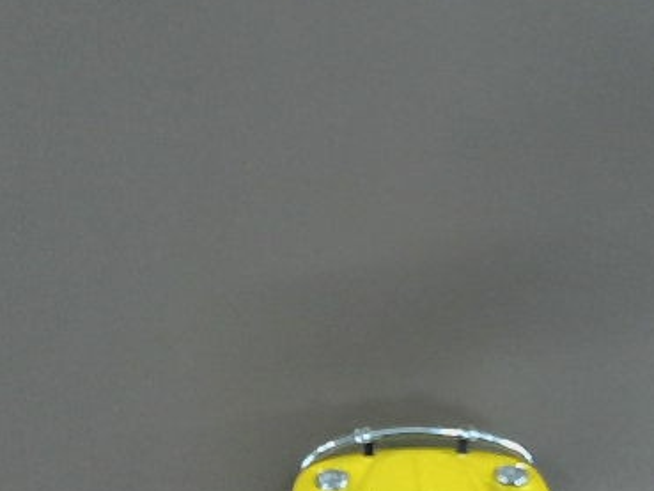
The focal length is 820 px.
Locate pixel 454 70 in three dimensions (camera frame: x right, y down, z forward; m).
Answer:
(0.027, -0.037, 0.177)

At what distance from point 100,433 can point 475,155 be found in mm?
94

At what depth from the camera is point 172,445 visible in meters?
0.16

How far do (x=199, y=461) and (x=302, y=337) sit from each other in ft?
0.10

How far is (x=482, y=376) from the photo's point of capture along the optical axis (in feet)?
0.54

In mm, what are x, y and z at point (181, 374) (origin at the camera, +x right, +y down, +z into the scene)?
(-29, 26, 162)

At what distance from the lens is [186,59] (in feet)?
0.57

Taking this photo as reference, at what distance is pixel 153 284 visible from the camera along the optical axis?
0.17 m

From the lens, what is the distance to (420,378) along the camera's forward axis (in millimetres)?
164

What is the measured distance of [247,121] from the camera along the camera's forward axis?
173mm

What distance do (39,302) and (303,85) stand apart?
6.9 cm

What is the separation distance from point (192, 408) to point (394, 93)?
0.08 meters

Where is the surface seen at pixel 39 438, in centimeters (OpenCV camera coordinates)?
(-5.5, 3.7, 15.8)

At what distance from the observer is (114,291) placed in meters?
0.17

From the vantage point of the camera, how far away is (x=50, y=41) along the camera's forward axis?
17.4cm

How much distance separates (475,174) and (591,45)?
39 millimetres

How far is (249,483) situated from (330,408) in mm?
21

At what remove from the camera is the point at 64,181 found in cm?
16.8
